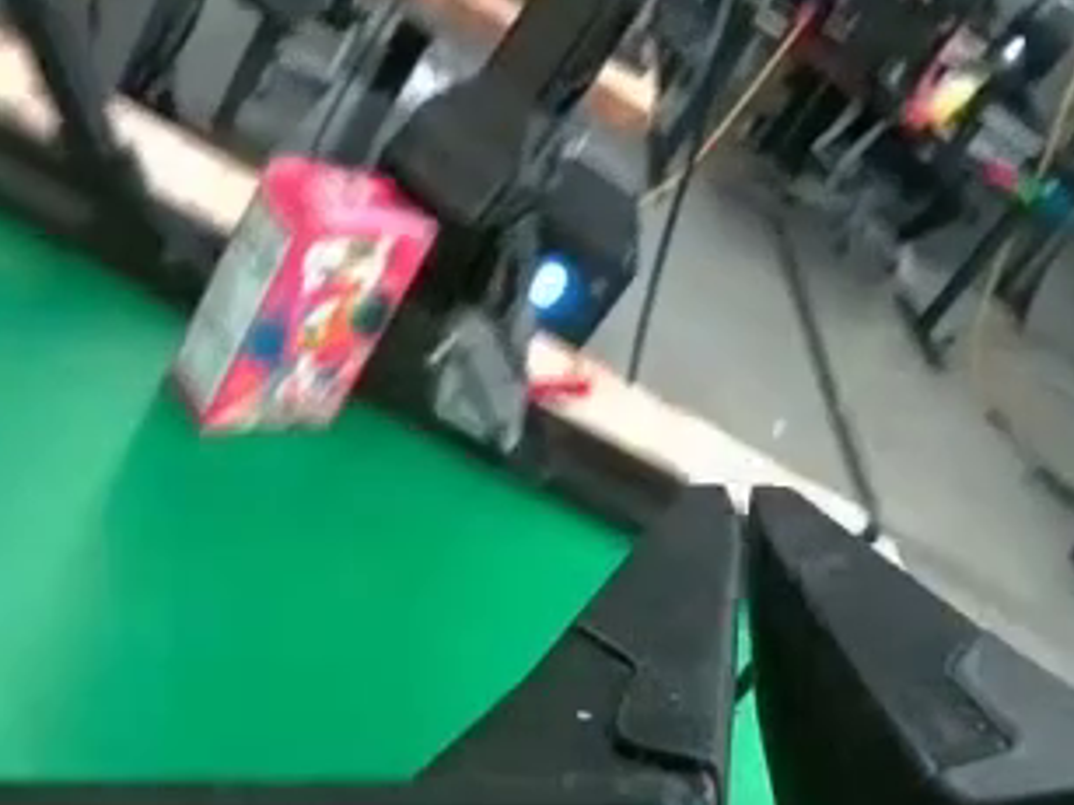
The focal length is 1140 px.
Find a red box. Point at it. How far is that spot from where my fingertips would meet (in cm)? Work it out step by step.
Where the fingertips would meet: pixel (765, 548), depth ≈ 10.9 cm
Red box: pixel (330, 243), depth ≈ 49.3 cm
Ahead = object depth - fingertip depth = 49.3 - 10.9 = 38.4 cm
Right of the fingertips ≈ -15.1 cm
Down from the fingertips ≈ -6.7 cm
Straight-line distance = √(ahead² + right² + down²) = √(38.4² + (-15.1)² + (-6.7)²) = 41.8 cm
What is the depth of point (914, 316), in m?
5.011
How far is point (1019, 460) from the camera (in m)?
4.275
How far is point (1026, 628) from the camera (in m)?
3.101
